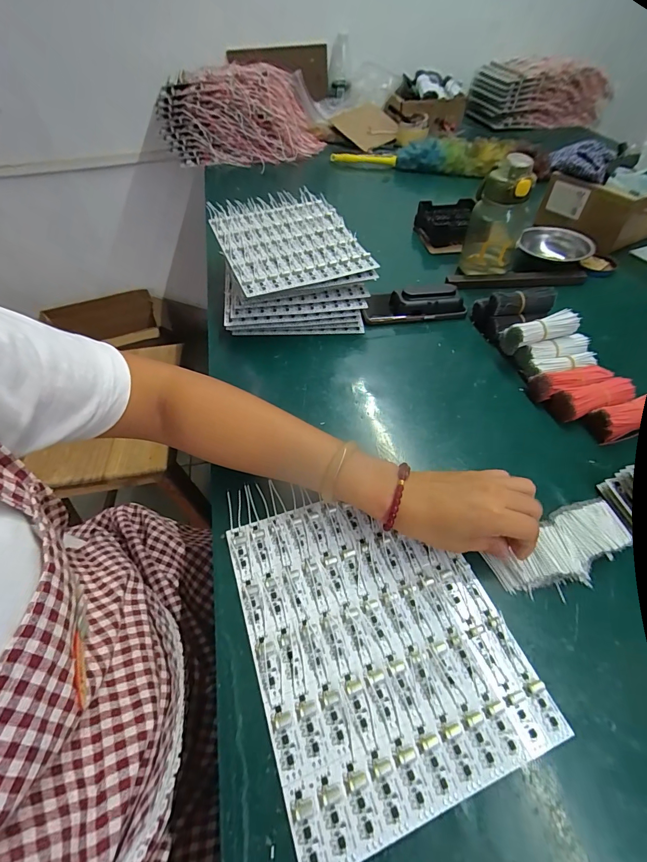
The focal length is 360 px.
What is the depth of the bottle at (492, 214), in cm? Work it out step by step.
Edges: (520, 152), (483, 276)
Physical span ≈ 21.6 cm
Apparent span = √((520 − 483)² + (276 − 152)²) = 129 px
Distance = focal length × physical span ÷ apparent span = 360 × 21.6 ÷ 129 = 60.3 cm
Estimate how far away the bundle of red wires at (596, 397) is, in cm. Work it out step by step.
Edges: (548, 412), (633, 384)
Physical span ≈ 10.7 cm
Apparent span = √((633 − 548)² + (412 − 384)²) = 89 px
Distance = focal length × physical span ÷ apparent span = 360 × 10.7 ÷ 89 = 43.3 cm
